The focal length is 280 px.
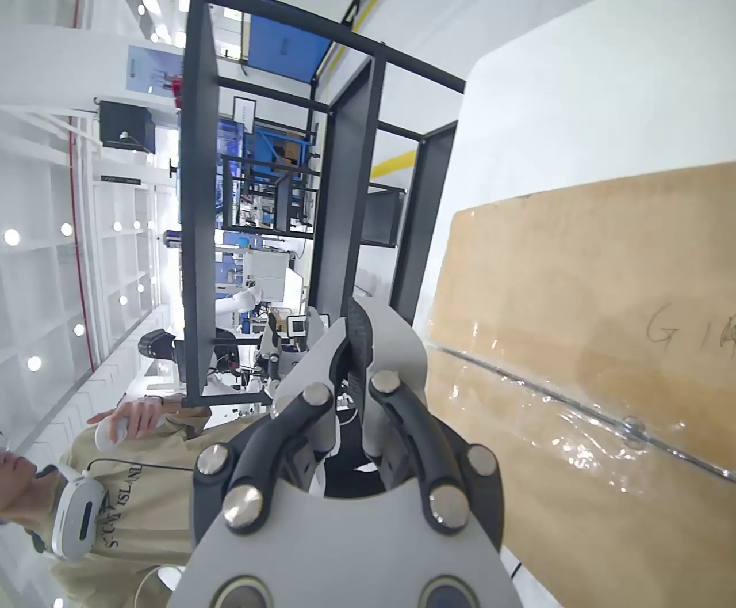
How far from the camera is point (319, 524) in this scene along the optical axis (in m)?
0.052

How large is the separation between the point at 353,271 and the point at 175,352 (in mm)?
1028

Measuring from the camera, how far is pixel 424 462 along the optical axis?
0.206 ft

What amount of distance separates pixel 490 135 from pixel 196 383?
0.699 m

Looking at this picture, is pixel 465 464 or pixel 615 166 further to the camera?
pixel 615 166

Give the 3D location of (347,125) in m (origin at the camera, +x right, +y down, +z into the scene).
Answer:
(-0.044, -0.420, 0.665)

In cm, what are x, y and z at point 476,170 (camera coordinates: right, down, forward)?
(17.8, -20.5, 44.1)

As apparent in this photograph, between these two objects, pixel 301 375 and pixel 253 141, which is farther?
pixel 253 141

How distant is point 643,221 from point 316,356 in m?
0.169

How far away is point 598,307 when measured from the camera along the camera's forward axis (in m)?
0.142

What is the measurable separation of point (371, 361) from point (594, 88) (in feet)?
1.368

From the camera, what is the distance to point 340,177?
704mm

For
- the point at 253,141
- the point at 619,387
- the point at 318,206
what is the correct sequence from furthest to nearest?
the point at 253,141
the point at 318,206
the point at 619,387

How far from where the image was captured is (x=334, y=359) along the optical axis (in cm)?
9.9

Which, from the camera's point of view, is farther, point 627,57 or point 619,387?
point 627,57

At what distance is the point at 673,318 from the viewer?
0.114 metres

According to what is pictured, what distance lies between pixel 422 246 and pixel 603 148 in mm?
659

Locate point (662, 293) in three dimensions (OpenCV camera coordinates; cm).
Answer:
(13.5, -0.2, 11.9)

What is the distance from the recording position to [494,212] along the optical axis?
21.5cm

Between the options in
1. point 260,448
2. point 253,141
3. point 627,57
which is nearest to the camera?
point 260,448

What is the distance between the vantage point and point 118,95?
216.3cm

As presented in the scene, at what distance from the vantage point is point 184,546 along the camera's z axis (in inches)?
19.66

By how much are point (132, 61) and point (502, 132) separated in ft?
10.705
